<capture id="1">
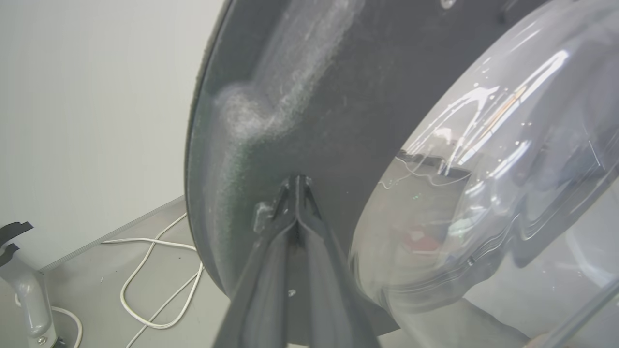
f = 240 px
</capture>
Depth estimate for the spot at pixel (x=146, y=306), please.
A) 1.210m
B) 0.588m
B
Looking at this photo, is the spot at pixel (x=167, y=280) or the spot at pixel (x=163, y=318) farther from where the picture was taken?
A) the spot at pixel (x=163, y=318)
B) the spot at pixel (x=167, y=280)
B
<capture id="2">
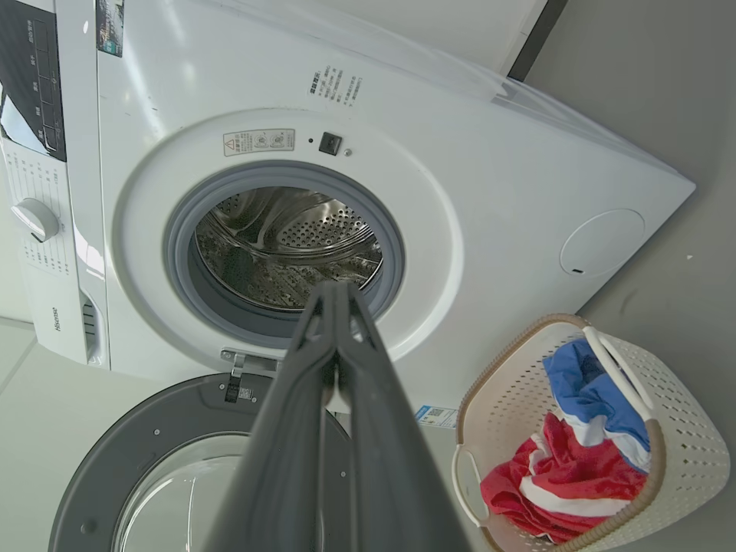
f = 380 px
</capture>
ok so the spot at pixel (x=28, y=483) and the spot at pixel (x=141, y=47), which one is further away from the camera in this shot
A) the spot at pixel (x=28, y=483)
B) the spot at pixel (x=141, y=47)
A
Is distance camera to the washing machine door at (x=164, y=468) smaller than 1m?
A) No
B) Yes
B
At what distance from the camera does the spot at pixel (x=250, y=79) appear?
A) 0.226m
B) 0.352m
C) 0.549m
B
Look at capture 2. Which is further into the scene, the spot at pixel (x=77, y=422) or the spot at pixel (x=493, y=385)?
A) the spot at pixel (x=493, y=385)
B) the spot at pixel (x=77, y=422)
B
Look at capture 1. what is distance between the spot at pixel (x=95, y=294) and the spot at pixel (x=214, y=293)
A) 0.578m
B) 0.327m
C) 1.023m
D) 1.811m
B
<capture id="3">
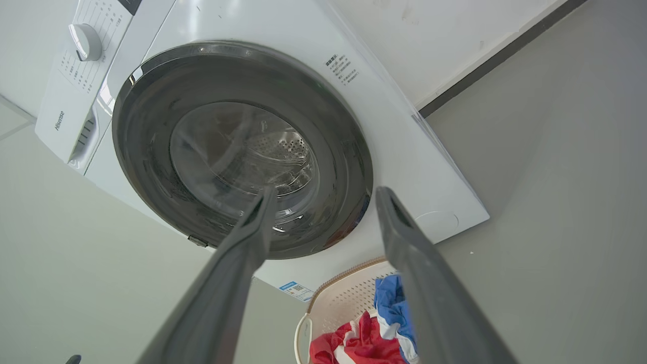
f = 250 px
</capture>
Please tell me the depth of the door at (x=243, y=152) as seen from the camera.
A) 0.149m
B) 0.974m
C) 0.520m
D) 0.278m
C
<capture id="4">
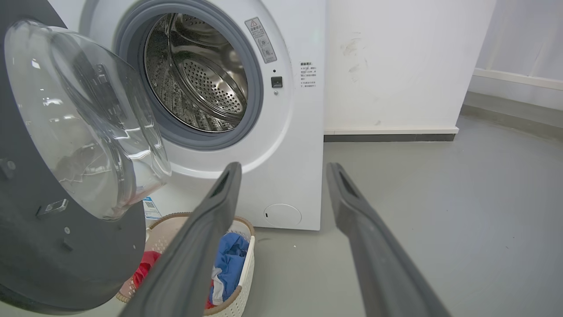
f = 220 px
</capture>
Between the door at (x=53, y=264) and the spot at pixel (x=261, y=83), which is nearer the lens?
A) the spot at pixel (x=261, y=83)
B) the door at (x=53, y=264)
B
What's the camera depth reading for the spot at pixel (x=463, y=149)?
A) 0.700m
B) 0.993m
B
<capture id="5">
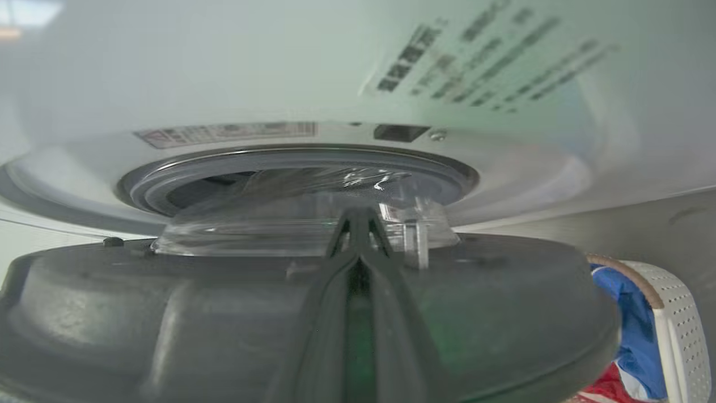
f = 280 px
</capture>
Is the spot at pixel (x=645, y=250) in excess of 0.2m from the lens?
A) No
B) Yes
B
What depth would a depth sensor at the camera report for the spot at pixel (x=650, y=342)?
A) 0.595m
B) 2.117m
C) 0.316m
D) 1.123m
C
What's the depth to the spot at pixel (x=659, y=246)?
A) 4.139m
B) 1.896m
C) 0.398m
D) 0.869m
C
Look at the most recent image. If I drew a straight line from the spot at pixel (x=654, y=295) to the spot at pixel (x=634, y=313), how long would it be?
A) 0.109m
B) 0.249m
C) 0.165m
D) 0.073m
D
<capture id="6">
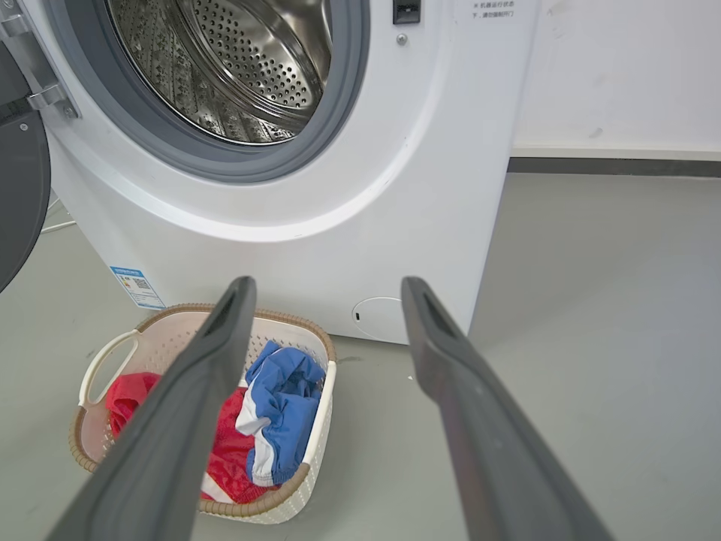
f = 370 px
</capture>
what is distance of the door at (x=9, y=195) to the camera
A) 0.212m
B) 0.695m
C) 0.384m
C
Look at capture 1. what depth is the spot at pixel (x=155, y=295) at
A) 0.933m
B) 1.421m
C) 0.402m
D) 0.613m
D
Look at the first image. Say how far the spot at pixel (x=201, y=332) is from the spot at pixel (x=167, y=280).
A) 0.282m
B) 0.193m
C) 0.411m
B
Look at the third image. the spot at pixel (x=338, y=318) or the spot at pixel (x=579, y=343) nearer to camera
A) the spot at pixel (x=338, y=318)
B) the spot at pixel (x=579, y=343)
B
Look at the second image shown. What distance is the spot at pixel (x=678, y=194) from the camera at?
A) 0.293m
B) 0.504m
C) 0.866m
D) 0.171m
B
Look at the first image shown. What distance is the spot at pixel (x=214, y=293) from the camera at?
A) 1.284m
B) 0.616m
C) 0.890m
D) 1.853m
B
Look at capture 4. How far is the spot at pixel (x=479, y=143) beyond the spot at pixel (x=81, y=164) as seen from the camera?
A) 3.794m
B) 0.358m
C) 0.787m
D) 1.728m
C
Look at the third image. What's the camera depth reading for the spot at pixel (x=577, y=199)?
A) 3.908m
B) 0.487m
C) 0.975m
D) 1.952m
B
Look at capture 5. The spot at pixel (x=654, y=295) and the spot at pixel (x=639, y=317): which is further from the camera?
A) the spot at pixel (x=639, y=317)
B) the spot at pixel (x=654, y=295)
A
